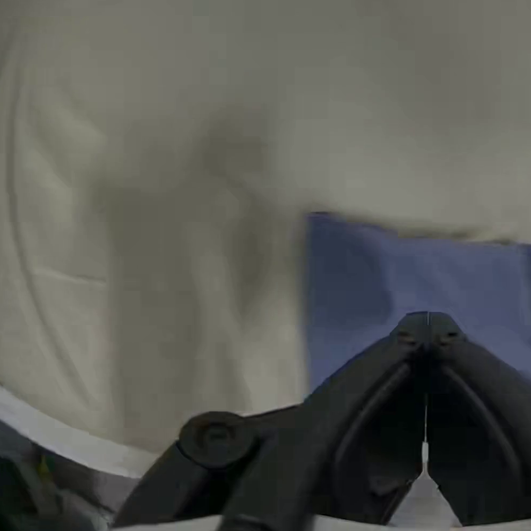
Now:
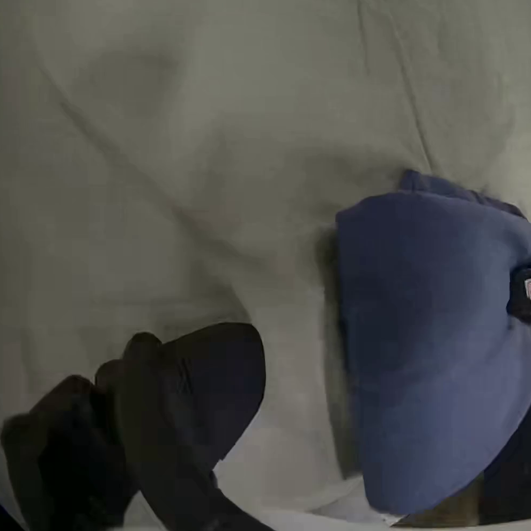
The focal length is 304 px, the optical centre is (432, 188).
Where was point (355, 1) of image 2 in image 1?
[402, 95]
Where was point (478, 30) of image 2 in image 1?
[518, 88]
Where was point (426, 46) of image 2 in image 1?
[465, 117]
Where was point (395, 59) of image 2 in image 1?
[438, 133]
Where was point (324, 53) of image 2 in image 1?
[383, 140]
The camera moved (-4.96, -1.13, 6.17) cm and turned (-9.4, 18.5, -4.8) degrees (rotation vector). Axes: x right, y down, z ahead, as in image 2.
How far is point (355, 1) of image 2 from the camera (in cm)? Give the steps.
Match in image 1: (402, 95)
Lens distortion: too large to triangulate
Estimated depth ≈ 16.6 cm
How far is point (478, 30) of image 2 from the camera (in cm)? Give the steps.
Match in image 1: (518, 88)
Lens distortion: too large to triangulate
Estimated depth ≈ 33.0 cm
